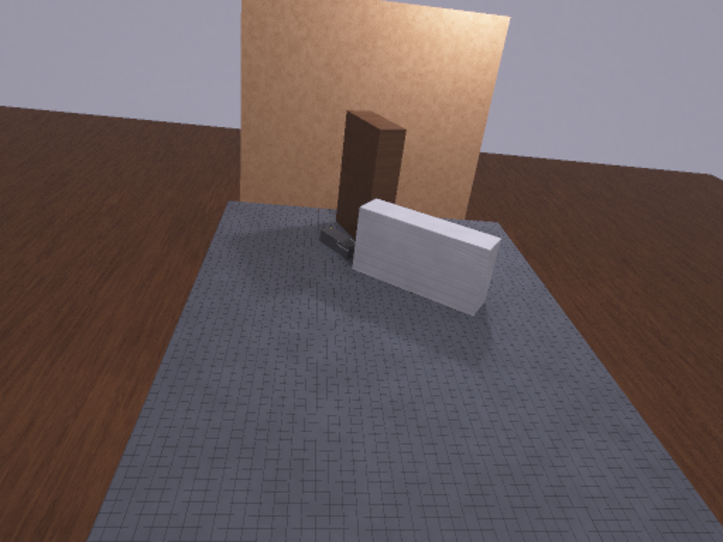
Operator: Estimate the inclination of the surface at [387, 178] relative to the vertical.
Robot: 0 degrees
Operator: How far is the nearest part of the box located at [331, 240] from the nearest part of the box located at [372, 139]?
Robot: 29 mm
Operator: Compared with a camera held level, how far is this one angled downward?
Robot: 28 degrees
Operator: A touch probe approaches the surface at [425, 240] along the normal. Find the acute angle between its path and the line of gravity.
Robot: 90 degrees
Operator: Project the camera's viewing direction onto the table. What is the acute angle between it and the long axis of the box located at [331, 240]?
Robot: 44 degrees
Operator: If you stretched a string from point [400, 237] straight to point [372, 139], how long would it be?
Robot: 215 mm
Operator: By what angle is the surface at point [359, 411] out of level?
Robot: 0 degrees
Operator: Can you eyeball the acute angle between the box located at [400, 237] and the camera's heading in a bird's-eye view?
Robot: 63 degrees
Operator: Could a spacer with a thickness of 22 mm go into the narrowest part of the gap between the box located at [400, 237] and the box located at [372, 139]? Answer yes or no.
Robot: Yes
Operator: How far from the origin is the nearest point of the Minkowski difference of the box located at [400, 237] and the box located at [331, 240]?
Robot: 19 mm
